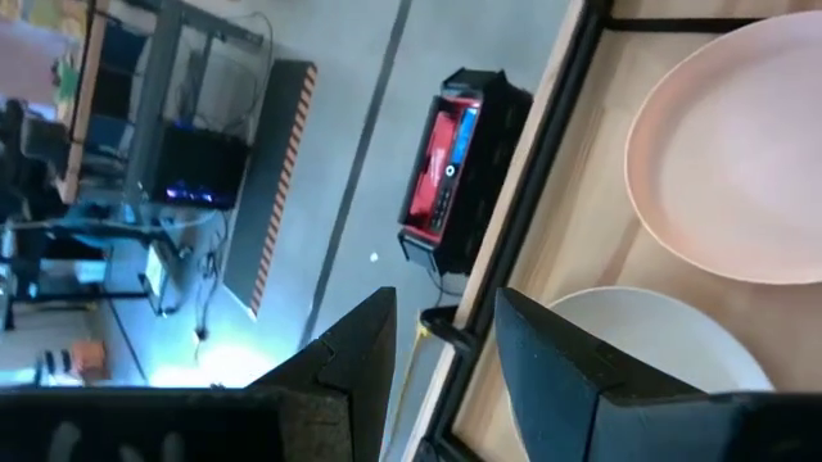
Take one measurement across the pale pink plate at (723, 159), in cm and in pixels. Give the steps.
Physical size ≈ 18.0 cm
Edge pixels: (723, 36), (723, 275)
Apparent size = 275 - 36 = 239 px
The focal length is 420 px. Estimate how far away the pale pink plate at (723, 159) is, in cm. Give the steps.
Distance from the camera = focal length × physical size / apparent size = 420 × 18.0 / 239 = 31.6 cm
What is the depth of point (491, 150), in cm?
108.9
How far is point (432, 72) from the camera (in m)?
1.693
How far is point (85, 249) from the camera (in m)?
3.950
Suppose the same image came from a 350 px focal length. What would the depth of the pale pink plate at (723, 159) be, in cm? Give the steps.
Distance from the camera = focal length × physical size / apparent size = 350 × 18.0 / 239 = 26.4 cm
